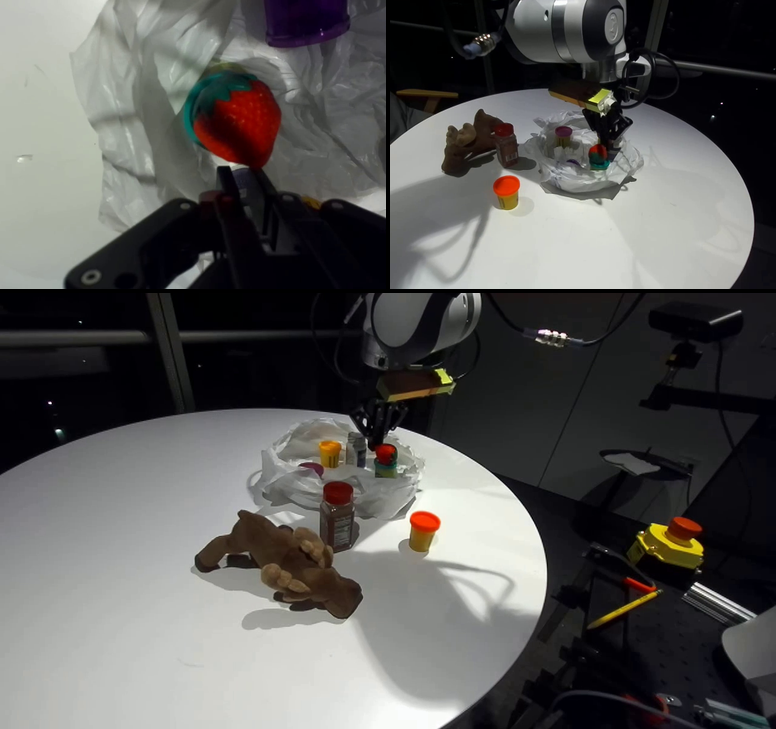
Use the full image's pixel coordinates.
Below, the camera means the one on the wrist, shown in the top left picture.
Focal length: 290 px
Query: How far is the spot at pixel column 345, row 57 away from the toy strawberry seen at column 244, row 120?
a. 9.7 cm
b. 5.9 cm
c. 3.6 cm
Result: a
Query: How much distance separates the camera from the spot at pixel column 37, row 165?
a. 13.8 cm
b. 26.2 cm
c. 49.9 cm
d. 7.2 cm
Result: b
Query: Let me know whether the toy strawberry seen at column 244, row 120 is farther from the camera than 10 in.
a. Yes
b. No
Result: b
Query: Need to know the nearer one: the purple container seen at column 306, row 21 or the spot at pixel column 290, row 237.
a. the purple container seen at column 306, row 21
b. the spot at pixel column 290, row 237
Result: b
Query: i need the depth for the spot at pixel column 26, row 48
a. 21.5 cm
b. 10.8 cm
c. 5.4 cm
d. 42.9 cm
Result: a
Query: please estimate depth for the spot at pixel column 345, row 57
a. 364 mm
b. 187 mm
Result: b
